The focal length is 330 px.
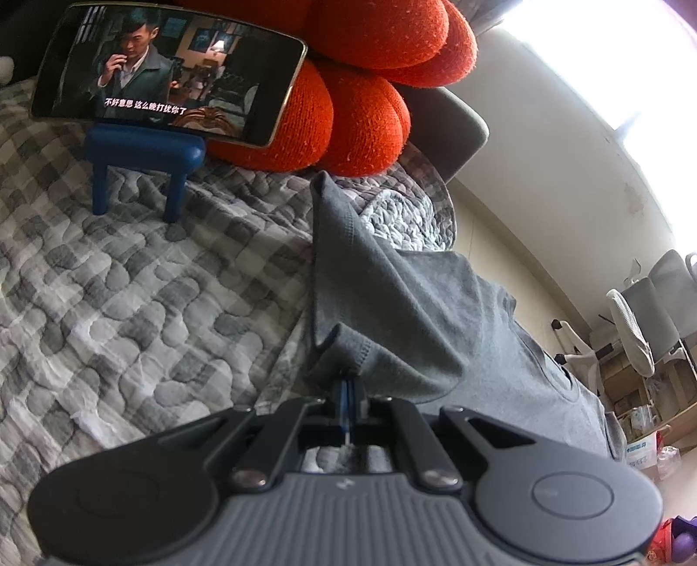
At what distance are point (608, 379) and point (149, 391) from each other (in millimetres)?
2576

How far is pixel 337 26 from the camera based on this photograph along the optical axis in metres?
0.184

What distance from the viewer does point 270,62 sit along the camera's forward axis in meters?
0.154

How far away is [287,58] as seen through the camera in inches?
6.16

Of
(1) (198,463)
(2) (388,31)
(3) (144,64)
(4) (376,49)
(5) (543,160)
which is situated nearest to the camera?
(1) (198,463)

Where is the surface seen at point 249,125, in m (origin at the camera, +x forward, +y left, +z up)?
(0.172, 0.058, 0.111)

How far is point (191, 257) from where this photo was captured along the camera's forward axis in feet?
0.609

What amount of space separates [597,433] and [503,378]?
27.3cm

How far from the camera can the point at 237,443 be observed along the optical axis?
0.079 meters

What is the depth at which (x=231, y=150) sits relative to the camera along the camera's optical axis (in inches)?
8.60

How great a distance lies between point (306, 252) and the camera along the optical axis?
216 millimetres

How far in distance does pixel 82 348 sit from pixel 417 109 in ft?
1.700

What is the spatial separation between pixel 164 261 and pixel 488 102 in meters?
2.028

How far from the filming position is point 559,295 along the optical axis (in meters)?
1.959

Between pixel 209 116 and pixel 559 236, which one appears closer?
pixel 209 116

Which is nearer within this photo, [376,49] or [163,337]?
[163,337]

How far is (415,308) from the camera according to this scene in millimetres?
190

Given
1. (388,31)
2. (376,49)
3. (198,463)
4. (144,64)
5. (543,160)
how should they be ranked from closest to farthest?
(198,463) → (144,64) → (388,31) → (376,49) → (543,160)

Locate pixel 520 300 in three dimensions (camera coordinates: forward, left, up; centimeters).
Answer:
(157.0, -94.6, 3.1)

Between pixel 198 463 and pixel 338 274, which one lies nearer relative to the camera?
pixel 198 463

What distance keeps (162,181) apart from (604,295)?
101.35 inches

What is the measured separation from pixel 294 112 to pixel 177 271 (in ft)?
0.477

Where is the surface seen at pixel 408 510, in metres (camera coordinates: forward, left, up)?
(0.055, -0.013, -0.041)
